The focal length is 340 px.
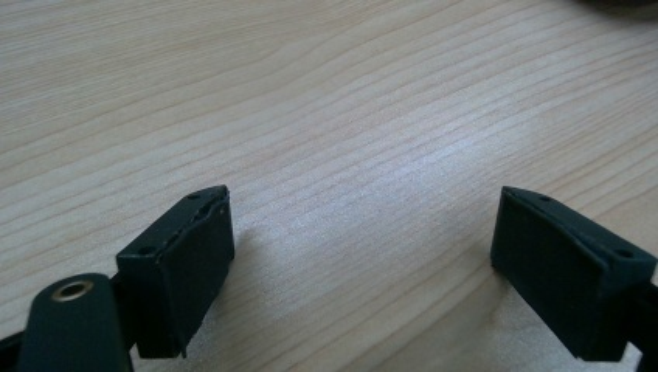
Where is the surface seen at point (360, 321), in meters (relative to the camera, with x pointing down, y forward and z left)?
(0.038, 0.095, -0.009)

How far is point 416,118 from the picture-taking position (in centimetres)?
13.0

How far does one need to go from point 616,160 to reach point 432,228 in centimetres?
7.5

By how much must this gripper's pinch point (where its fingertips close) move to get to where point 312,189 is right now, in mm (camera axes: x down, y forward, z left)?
(-6, 2, 15)

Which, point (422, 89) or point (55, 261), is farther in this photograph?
point (422, 89)

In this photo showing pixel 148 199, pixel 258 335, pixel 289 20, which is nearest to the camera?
pixel 258 335

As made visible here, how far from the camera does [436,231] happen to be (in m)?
0.108

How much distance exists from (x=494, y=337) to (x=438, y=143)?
0.066m

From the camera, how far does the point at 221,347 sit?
0.303ft

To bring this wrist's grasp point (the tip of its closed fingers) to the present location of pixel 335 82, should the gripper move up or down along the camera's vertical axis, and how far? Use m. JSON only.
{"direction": "up", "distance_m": 0.050}

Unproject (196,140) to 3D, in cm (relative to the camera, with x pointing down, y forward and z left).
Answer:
(-1.7, 12.5, 5.0)

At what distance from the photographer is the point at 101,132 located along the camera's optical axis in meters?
0.127

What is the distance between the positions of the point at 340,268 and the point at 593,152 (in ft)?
0.334

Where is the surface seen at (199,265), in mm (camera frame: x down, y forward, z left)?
(18, 74, 29)

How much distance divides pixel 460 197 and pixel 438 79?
0.178 feet

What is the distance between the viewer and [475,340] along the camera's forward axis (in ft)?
0.304

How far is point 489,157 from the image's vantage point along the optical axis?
0.121m

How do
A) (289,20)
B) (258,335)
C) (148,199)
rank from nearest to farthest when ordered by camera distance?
(258,335) → (148,199) → (289,20)

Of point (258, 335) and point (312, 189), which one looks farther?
point (312, 189)

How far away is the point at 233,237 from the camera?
101 millimetres

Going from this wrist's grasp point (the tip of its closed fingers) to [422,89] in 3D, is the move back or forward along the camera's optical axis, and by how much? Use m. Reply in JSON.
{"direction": "forward", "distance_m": 0.023}

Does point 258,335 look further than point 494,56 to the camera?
No

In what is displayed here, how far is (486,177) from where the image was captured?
0.117m

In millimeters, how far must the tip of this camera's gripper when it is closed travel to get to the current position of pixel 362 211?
3

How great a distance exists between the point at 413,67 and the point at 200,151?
93 millimetres

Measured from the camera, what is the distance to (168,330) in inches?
2.57

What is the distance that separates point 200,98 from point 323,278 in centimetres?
8.7
